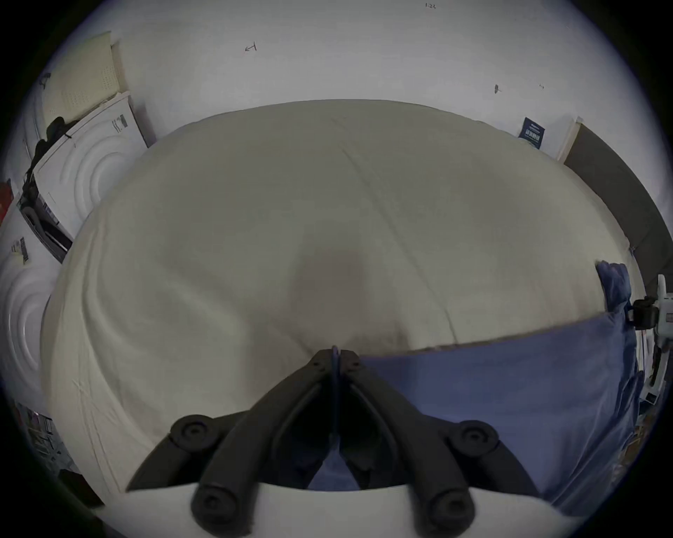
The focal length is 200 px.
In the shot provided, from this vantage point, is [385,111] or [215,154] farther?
[385,111]

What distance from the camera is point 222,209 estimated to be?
0.187m

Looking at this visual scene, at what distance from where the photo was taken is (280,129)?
326 mm

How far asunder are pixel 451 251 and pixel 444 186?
0.103m

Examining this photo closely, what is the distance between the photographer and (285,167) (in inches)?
8.87

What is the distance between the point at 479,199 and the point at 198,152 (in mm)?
507

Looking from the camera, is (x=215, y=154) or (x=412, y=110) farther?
(x=412, y=110)

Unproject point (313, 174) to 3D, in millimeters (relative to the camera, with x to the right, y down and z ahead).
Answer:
(-27, -112, 213)

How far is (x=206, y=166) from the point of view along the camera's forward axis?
25.5cm

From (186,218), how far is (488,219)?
34.3 cm

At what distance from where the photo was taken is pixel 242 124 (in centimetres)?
39.2

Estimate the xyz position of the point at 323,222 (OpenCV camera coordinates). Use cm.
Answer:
(-1.1, -4.1, 16.8)

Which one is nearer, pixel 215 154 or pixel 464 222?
pixel 464 222

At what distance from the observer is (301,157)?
24.0 cm

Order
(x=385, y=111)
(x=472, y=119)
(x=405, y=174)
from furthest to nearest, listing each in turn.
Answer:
(x=472, y=119)
(x=385, y=111)
(x=405, y=174)

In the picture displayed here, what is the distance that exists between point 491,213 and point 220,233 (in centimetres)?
29.4

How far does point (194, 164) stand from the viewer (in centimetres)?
27.2

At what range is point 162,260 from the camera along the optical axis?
6.07 inches

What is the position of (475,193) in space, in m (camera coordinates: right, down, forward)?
(0.175, -0.097, 0.199)

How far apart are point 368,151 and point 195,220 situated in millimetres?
241

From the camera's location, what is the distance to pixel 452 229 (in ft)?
0.537

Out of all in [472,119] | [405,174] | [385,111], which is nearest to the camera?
[405,174]

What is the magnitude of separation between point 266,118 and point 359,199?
45.2 centimetres
